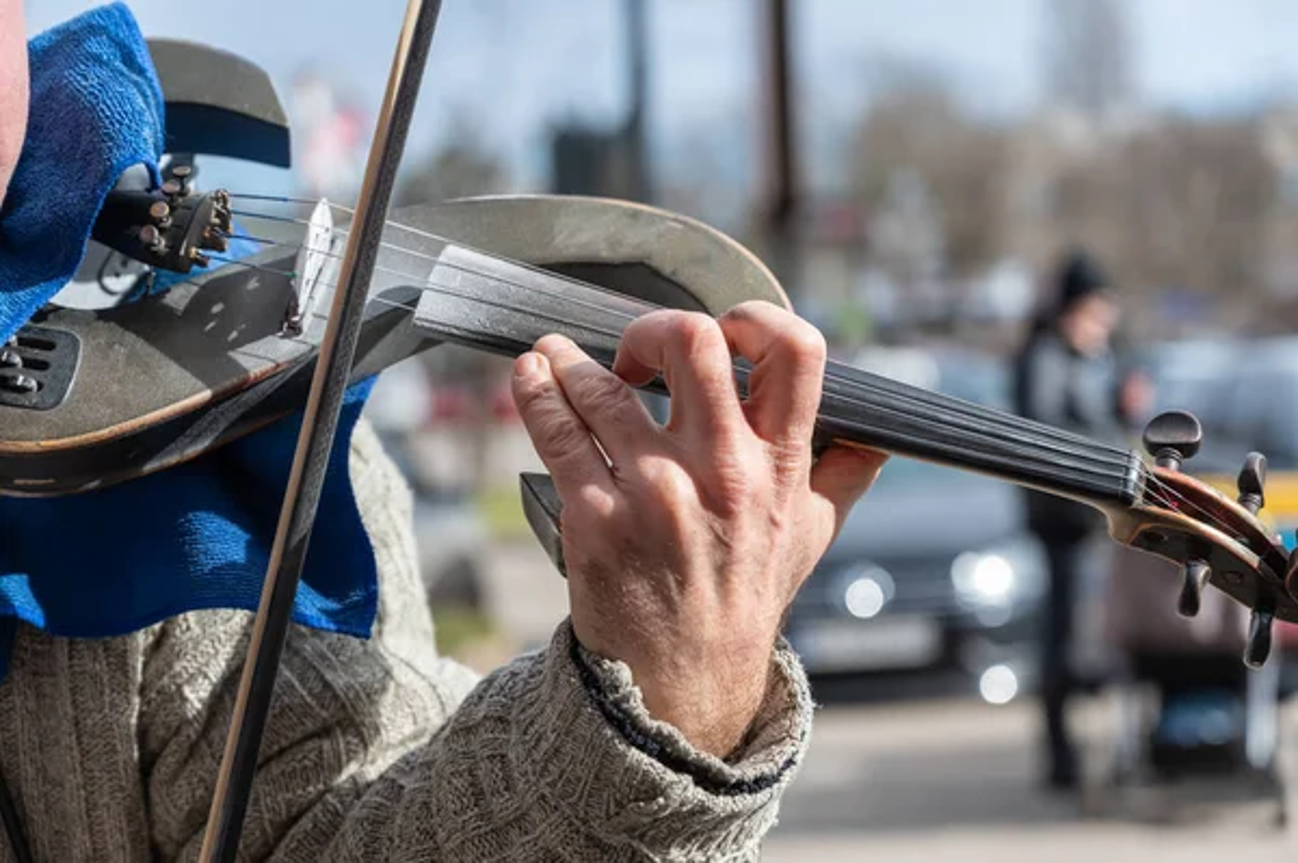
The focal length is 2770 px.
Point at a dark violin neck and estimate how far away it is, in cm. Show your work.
Position in the image: (844, 403)
Edge pixels: (429, 280), (1136, 487)
Size in pixels = √((1136 − 429)² + (487 − 280)²) = 737 px
True size ≈ 23.1 cm
Depth = focal length × true size / size in pixels = 2770 × 23.1 / 737 = 86.8 cm
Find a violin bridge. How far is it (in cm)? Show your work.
Position in the image: (310, 271)
Edge pixels: (295, 334), (327, 202)
Size in pixels = √((327 − 295)² + (334 − 202)²) = 136 px
True size ≈ 4.4 cm
Depth = focal length × true size / size in pixels = 2770 × 4.4 / 136 = 89.6 cm
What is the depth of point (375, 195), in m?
0.792
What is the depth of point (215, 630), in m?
0.948
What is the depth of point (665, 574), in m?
0.781
